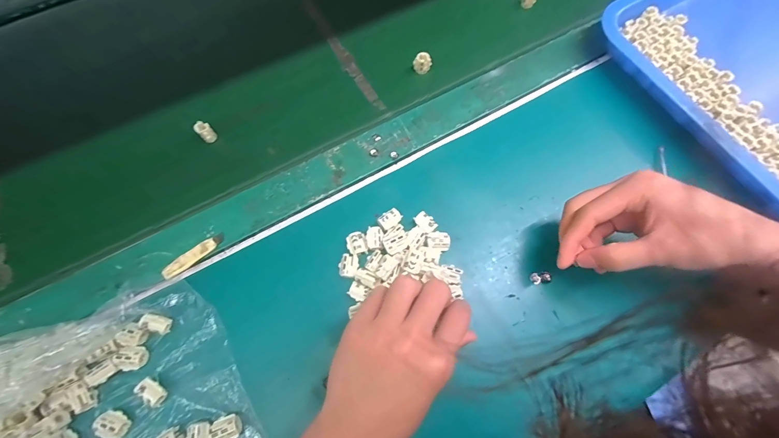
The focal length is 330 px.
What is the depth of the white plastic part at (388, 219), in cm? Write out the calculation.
Opposite edges: (380, 226), (399, 212)
Physical span ≈ 2.4 cm
Apparent span = √((399 - 380)² + (226 - 212)²) = 24 px
Depth = focal length × physical span / apparent span = 330 × 2.4 / 24 = 33.0 cm
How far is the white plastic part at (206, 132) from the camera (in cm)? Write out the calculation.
Opposite edges: (196, 121), (215, 141)
Physical span ≈ 3.1 cm
Apparent span = √((215 - 196)² + (141 - 121)²) = 28 px
Depth = focal length × physical span / apparent span = 330 × 3.1 / 28 = 36.5 cm
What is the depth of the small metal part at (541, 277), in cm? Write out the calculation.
Opposite edges: (529, 279), (551, 277)
Physical span ≈ 2.2 cm
Apparent span = √((551 - 529)² + (279 - 277)²) = 22 px
Depth = focal length × physical span / apparent span = 330 × 2.2 / 22 = 33.0 cm
